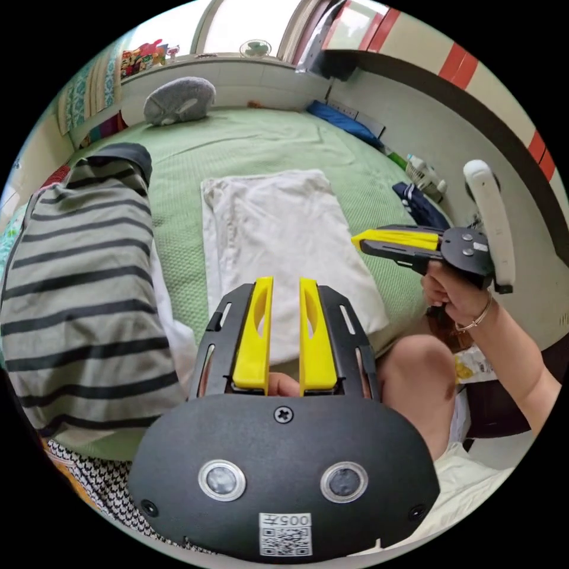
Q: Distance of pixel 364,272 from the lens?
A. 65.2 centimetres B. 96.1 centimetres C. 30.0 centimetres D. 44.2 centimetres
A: C
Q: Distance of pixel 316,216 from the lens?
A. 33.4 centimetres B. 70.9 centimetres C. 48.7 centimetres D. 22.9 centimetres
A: A
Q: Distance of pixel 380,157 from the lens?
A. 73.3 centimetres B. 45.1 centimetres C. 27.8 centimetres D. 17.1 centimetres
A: A
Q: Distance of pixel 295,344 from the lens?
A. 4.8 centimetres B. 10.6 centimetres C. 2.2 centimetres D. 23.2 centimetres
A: D
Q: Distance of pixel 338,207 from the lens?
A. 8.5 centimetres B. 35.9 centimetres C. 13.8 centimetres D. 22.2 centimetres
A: B
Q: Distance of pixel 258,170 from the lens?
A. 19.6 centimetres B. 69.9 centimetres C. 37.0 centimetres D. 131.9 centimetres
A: C
